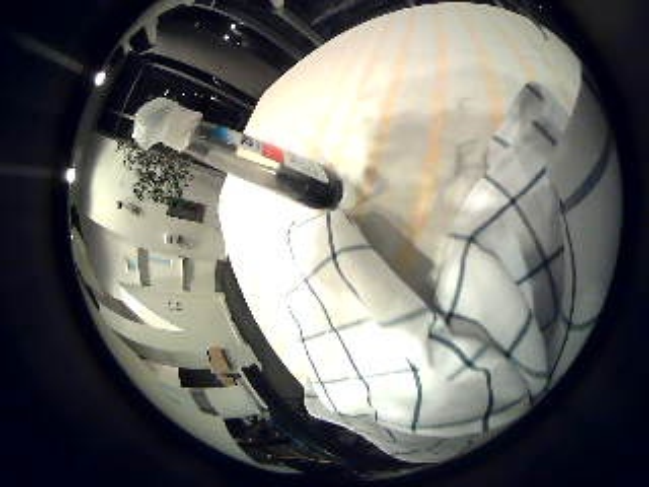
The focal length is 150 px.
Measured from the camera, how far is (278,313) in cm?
23.1

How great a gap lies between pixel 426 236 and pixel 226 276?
11.436 feet

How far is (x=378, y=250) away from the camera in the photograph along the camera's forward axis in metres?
0.153

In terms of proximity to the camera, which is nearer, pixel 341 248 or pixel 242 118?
pixel 341 248

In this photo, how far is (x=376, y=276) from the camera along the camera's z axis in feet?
0.334

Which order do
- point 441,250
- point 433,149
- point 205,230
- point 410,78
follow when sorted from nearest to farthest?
point 441,250 → point 433,149 → point 410,78 → point 205,230

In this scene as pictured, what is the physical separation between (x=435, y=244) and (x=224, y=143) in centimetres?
20.2

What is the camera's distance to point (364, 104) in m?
0.222

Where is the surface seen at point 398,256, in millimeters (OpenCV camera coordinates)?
(53, 53, 138)

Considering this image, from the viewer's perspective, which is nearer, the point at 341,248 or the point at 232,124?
the point at 341,248

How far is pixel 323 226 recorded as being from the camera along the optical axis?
150mm

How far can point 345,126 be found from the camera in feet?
0.768

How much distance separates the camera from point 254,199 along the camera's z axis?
1.358 feet

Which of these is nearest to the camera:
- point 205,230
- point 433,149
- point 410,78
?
point 433,149

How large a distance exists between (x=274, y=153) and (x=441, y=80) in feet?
0.744

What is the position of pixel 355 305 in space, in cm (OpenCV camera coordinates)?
(1.1, 9.0, 11.7)

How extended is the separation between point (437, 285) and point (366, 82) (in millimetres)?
316

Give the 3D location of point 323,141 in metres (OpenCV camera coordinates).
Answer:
(-0.034, -0.105, 0.261)

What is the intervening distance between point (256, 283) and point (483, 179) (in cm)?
43.3

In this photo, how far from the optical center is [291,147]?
34.2 cm

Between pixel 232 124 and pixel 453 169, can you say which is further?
pixel 232 124

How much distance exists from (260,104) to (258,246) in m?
1.017

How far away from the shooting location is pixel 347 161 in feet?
0.693
